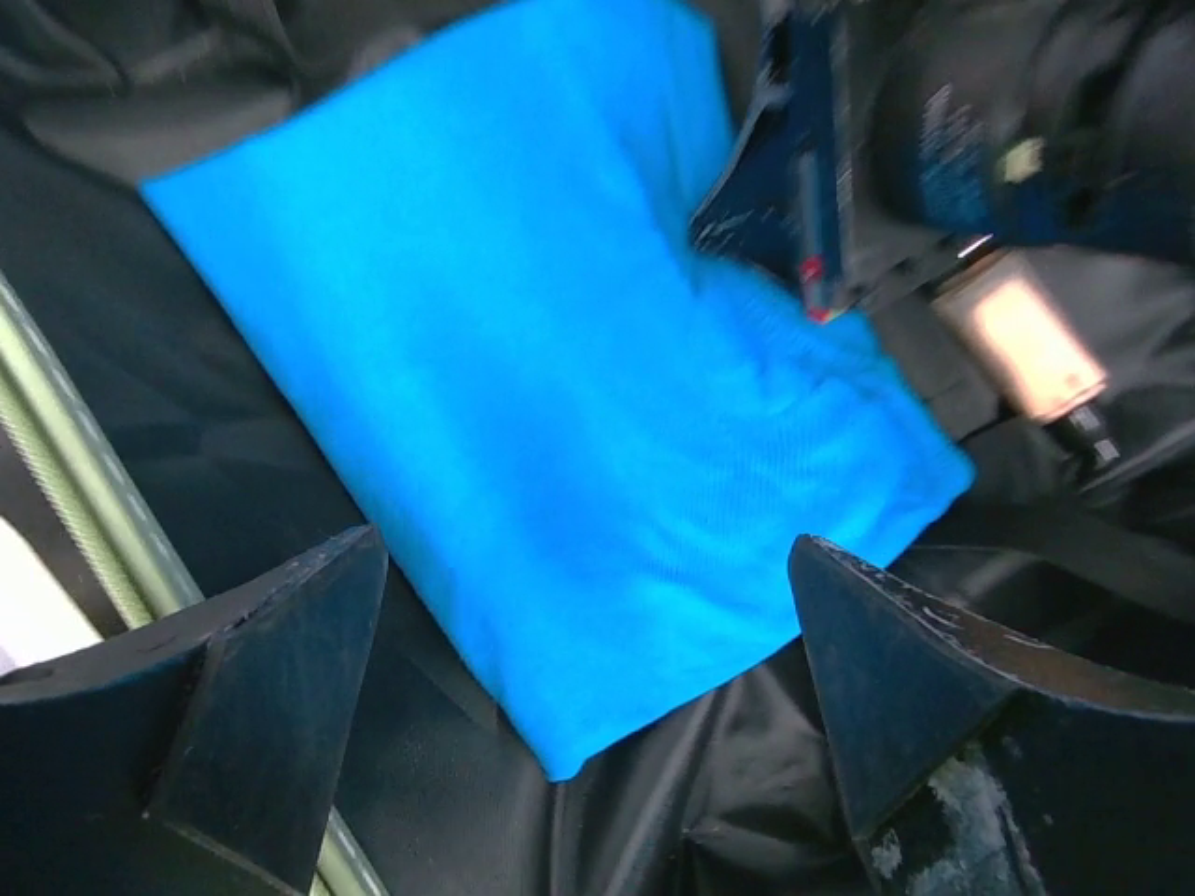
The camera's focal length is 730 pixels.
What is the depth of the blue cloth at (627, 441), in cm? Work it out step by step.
True span ≈ 23.7 cm
Edges: (396, 60), (760, 660)
Span in the image = sqrt((760 - 396)^2 + (660 - 60)^2) = 702 px
Distance = focal length * true span / span in the image = 730 * 23.7 / 702 = 24.6 cm
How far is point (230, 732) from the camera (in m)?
0.084
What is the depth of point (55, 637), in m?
0.146
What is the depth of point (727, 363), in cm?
27.1
